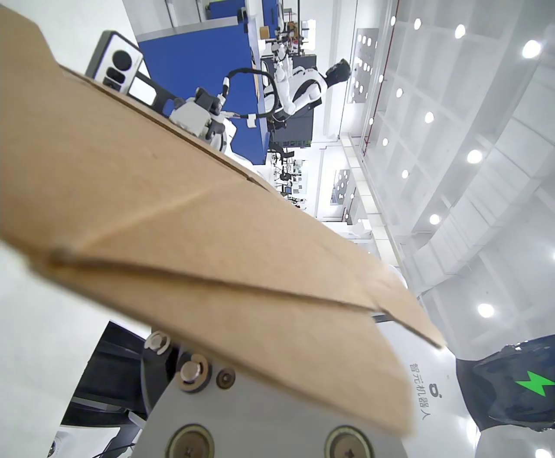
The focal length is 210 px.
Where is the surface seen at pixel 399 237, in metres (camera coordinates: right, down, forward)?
(4.190, 0.089, 6.651)

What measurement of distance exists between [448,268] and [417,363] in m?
6.40

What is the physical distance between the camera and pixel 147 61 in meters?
0.83

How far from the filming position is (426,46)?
15.780 ft

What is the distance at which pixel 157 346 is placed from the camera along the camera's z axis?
0.07 m

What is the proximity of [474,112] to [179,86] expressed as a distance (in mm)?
5984

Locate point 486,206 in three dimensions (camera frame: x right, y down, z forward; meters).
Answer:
(4.606, -0.600, 4.124)

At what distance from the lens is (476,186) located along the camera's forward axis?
14.154ft

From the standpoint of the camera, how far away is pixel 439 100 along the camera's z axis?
15.623 feet

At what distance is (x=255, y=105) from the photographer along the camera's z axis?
0.94 metres

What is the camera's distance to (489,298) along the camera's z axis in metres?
4.08

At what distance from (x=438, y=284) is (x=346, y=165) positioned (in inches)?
180.98

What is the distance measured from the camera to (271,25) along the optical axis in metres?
2.02

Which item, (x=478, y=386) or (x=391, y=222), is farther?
(x=391, y=222)

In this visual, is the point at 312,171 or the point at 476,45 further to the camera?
the point at 312,171

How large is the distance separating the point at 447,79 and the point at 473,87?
0.79 metres

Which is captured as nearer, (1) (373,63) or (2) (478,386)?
(2) (478,386)
